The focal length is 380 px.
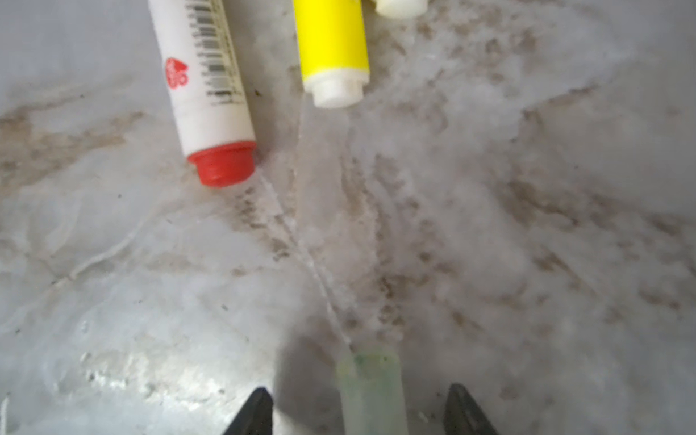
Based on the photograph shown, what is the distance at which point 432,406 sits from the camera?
0.101m

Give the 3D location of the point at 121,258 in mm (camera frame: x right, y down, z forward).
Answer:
(-61, 10, 106)

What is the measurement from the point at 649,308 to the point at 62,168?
0.154 m

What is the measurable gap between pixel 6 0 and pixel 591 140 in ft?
0.510

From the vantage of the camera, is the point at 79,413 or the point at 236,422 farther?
the point at 79,413

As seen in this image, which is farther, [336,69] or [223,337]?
[223,337]

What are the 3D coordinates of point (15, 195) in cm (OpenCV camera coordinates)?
(-9.2, -0.6, 10.8)

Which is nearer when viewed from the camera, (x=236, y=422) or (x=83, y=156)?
(x=236, y=422)

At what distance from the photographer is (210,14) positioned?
0.083 metres

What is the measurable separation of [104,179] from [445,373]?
102 mm

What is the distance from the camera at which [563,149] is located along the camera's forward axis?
8.9 cm

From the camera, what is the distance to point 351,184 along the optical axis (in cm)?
9.7

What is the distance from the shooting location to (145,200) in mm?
104

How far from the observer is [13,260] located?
110mm

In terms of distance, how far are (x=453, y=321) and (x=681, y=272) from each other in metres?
0.055

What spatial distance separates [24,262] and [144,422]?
0.176 ft

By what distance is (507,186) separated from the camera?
0.092m

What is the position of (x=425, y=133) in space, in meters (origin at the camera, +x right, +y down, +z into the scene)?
(0.019, -0.020, 0.093)

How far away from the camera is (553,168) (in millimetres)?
90

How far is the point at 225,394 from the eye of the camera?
107 millimetres

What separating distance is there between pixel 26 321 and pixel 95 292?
2.2 centimetres
